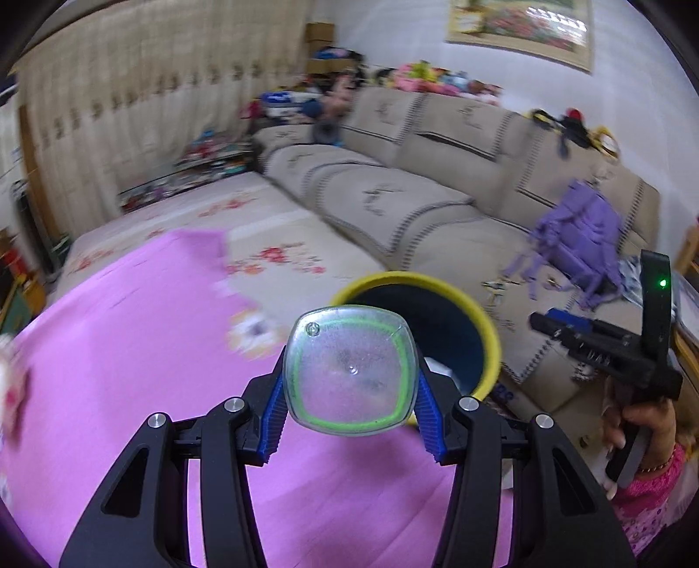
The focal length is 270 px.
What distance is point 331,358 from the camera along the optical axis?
92 mm

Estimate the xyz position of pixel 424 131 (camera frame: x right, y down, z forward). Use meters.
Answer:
(0.468, -0.944, 1.370)

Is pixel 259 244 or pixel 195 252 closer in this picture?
pixel 195 252

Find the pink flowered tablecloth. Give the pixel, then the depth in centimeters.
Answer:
(131, 372), 20.0 centimeters

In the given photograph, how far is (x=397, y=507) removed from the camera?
0.15 metres

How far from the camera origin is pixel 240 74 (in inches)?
70.37

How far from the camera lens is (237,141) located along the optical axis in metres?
2.17

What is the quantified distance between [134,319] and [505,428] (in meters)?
0.35

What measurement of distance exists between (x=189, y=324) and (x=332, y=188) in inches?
46.28

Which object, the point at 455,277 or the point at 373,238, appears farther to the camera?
the point at 373,238

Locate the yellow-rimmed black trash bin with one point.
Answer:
(492, 326)

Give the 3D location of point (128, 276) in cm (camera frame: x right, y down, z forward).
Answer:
(-30.2, -1.7, 28.0)

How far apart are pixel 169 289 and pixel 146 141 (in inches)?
102.71

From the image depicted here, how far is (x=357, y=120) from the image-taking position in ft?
5.74

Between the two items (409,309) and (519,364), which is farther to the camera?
(519,364)

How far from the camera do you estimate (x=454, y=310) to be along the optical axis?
1.271 ft

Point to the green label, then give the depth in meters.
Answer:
(350,372), 0.090 meters

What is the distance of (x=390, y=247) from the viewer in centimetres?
104.4

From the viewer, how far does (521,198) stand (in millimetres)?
1023

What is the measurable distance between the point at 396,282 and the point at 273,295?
72.2 cm
